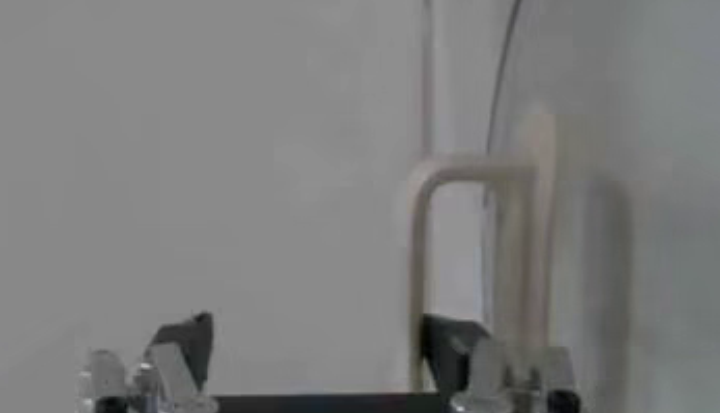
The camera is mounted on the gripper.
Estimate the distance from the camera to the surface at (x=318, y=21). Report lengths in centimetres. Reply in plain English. The photo places the surface at (x=318, y=21) at a depth of 54.0 centimetres.
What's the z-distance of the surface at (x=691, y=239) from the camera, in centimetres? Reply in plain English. The surface at (x=691, y=239) has a depth from the camera of 18.5 centimetres.
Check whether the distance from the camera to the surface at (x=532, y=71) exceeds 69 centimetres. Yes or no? no
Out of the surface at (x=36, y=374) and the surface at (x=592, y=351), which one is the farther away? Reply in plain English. Looking at the surface at (x=36, y=374) and the surface at (x=592, y=351), the one further back is the surface at (x=36, y=374).
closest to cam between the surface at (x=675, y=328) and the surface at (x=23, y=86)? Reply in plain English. Weighing the surface at (x=675, y=328) against the surface at (x=23, y=86) for camera distance, the nearer is the surface at (x=675, y=328).
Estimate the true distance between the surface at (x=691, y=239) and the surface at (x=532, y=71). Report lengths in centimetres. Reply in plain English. In the real scene, the surface at (x=691, y=239) and the surface at (x=532, y=71) are separated by 13.2 centimetres, point to point.
